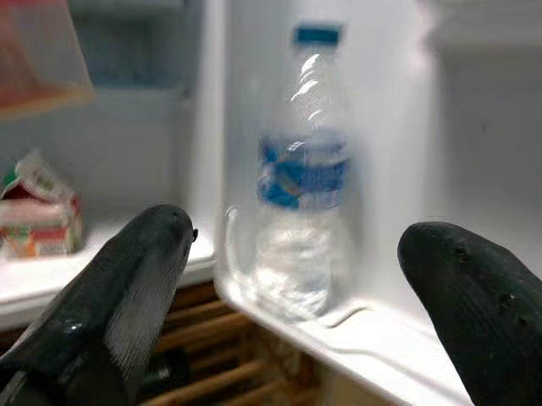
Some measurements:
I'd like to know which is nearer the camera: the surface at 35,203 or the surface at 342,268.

the surface at 342,268

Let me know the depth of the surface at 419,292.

9 cm

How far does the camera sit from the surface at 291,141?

22 cm

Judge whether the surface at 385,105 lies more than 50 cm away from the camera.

no

